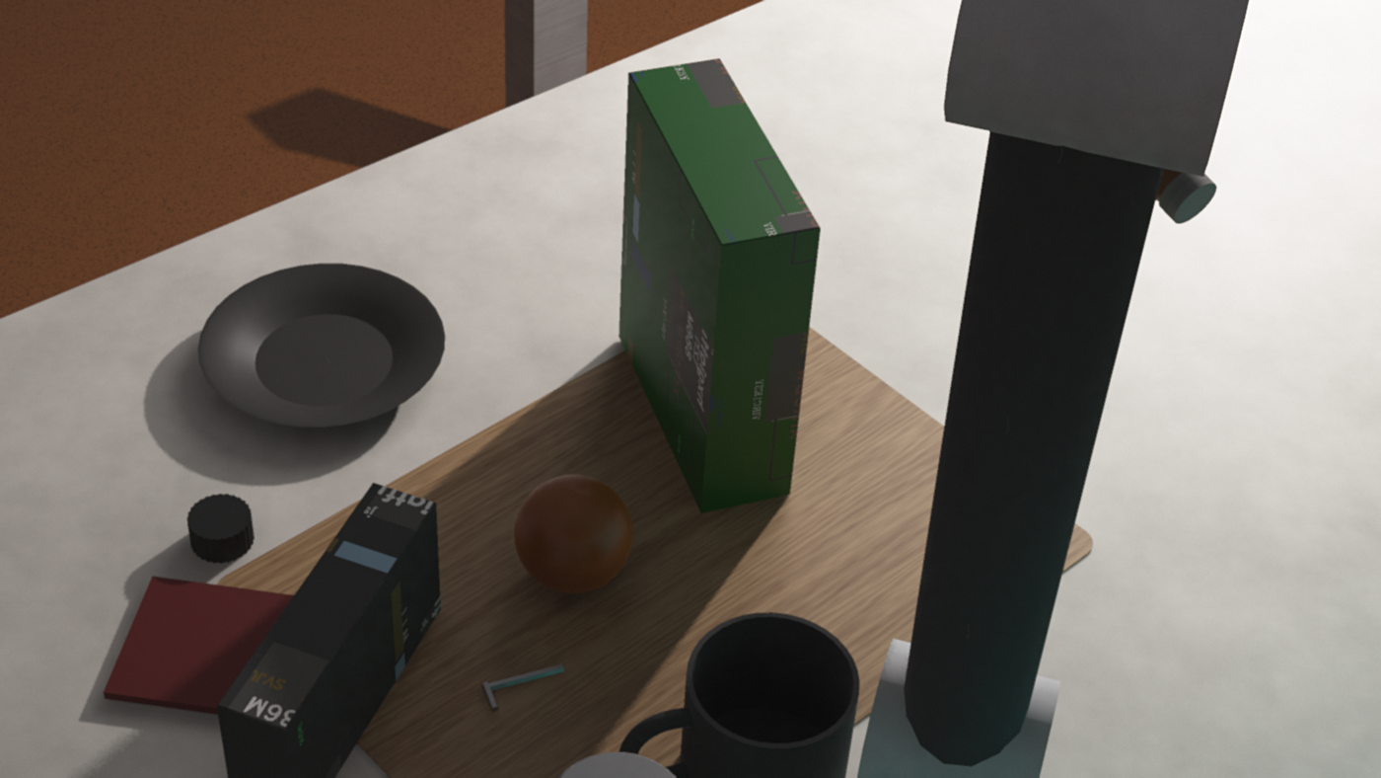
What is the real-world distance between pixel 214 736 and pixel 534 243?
44.3cm

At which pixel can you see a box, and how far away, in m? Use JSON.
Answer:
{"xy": [336, 644], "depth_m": 1.095}

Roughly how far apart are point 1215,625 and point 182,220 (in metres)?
1.77

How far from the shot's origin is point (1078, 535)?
51.01 inches

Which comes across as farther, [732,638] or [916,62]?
[916,62]

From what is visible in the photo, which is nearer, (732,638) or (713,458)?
(732,638)

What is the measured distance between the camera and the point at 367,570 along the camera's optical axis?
1131 millimetres

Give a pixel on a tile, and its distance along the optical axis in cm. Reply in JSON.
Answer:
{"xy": [190, 643], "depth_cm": 119.6}

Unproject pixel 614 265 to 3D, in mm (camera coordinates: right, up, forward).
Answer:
(-51, 82, 1457)

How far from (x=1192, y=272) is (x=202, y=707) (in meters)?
0.72

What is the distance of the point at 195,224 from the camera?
2714mm

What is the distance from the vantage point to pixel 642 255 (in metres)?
1.31

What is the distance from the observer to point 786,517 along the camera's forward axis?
129.5 centimetres

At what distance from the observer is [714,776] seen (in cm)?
110.3

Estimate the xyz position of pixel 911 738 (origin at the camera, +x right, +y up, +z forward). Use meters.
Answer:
(0.100, -0.157, 0.985)

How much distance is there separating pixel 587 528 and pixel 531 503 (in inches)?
1.49

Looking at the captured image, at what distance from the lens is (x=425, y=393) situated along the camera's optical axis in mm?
1359

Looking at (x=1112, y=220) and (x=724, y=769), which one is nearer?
(x=1112, y=220)

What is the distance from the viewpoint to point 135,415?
1332 millimetres
